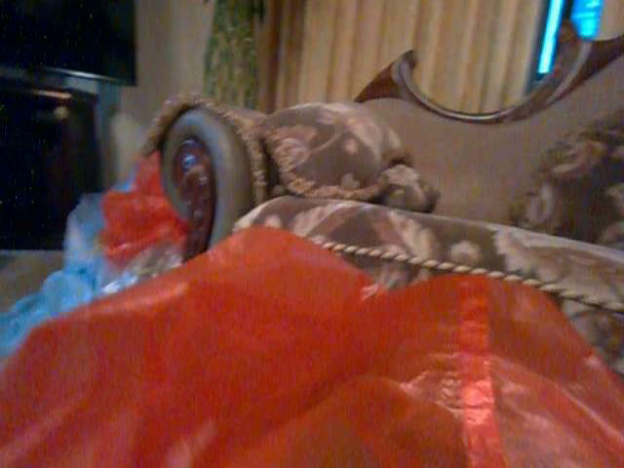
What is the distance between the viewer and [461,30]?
1.77 metres

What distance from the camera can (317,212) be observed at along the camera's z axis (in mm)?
670

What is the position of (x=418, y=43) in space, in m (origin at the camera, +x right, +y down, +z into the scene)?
(0.621, -0.885, 1.897)

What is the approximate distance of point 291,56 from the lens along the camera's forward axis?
92.34 inches

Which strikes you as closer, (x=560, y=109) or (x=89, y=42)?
(x=560, y=109)

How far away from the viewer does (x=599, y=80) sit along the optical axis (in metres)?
1.14

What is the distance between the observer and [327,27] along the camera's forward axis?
2169 mm

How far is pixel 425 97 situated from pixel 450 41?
2.010 ft

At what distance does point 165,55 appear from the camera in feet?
7.09

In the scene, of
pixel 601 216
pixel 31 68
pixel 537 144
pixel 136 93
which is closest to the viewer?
pixel 601 216

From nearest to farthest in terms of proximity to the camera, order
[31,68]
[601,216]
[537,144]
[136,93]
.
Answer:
[601,216]
[537,144]
[31,68]
[136,93]

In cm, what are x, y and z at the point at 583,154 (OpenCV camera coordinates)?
(79.0, -18.8, 92.7)

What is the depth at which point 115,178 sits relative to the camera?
2.02 metres

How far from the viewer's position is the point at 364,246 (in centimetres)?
59.1

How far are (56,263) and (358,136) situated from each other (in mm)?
1567

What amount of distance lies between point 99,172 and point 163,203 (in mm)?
1267

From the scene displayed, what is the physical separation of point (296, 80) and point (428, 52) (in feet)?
3.10

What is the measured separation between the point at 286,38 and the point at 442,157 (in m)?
1.54

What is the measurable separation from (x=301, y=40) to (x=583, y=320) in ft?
7.32

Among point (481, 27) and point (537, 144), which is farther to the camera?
point (481, 27)

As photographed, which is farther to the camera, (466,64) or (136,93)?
(136,93)

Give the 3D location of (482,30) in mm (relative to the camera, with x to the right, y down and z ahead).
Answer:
(914, -859, 1726)

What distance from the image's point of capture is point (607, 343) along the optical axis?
0.42m
